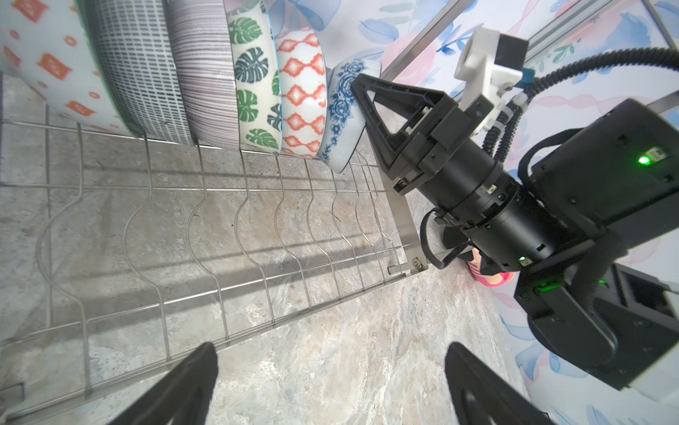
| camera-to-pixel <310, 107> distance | 21.0 cm. |
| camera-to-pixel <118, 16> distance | 12.8 cm. |
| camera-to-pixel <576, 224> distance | 16.4 cm. |
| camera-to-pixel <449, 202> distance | 20.1 cm. |
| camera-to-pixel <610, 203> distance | 14.8 cm. |
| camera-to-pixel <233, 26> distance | 17.4 cm. |
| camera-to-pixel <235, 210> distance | 26.1 cm. |
